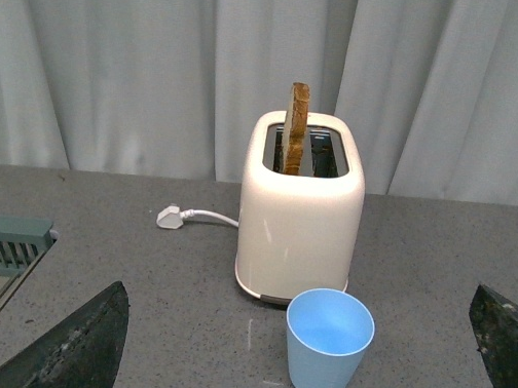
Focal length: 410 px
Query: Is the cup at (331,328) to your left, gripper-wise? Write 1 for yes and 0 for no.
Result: 0
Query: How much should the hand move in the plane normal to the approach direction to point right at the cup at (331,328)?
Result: right 6.3 cm and down 23.2 cm
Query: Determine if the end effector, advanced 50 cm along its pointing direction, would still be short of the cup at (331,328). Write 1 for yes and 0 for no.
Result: 0
